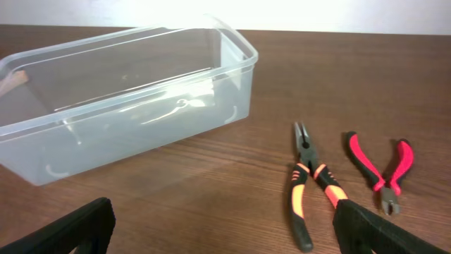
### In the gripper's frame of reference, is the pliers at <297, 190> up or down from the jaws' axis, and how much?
down 0.087 m

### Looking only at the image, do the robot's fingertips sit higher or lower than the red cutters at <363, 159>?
lower

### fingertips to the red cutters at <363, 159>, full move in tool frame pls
right 0.160 m, then down 0.072 m, then forward 0.150 m

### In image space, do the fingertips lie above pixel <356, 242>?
yes

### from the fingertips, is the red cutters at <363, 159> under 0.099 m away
no

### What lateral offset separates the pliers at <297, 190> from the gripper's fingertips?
right 0.076 m

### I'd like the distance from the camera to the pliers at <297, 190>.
0.235 m

